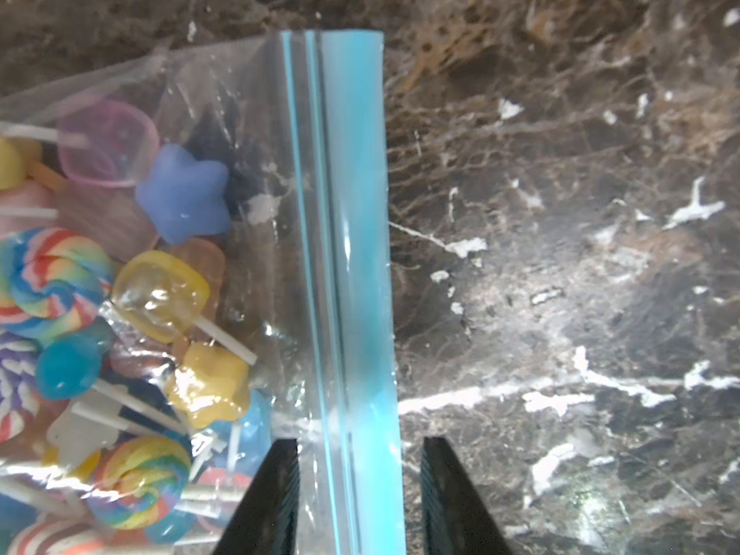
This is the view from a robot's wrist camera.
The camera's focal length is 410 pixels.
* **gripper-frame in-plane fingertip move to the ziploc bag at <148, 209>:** Left 5 cm and up 5 cm.
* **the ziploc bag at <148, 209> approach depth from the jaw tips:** 3 cm.
